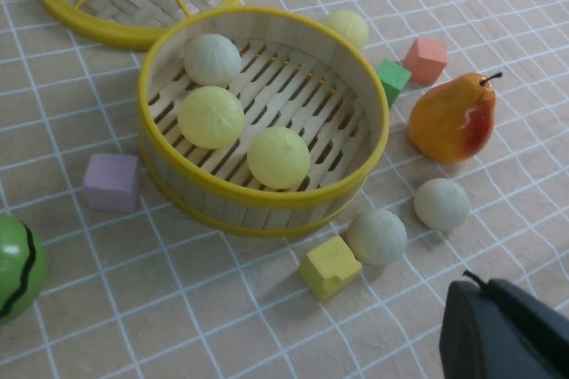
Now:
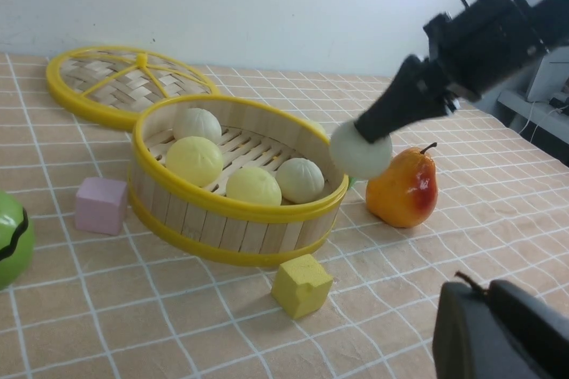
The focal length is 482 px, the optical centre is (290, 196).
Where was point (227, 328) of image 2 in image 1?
[252, 320]
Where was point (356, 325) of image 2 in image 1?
[384, 303]
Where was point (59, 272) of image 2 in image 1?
[79, 269]
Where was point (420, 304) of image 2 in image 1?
[453, 271]
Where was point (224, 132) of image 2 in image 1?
[244, 52]
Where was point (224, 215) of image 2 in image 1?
[244, 202]
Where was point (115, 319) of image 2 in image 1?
[141, 323]
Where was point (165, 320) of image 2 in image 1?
[190, 319]
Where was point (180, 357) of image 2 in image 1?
[206, 363]
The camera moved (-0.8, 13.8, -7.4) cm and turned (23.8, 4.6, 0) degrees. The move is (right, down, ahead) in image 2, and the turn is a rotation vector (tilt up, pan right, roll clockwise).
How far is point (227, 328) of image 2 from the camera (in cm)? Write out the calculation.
Same point in image 1: (252, 320)
Lens distortion: small
Corrected for the turn = (252, 320) rotated by (-23.8, -4.6, 0) degrees = (198, 579)
Shift in y = 579 - 328 = 251 px
Pixels from centre = 579 - 196 = 383 px
Depth = (focal length * move down - pixels from centre * move ahead) / shift = (482 * 13.8 - 383 * (-7.4)) / 251 = (6651.6 - (-2834.2)) / 251 = 9485.8 / 251 = 37.8 cm
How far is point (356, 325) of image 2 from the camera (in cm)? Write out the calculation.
Same point in image 1: (384, 303)
Lens distortion: small
Corrected for the turn = (384, 303) rotated by (-23.8, -4.6, 0) degrees = (359, 547)
Shift in y = 547 - 325 = 222 px
Pixels from centre = 547 - 196 = 351 px
Depth = (focal length * move down - pixels from centre * move ahead) / shift = (482 * 13.8 - 351 * (-7.4)) / 222 = (6651.6 - (-2597.4)) / 222 = 9249 / 222 = 41.7 cm
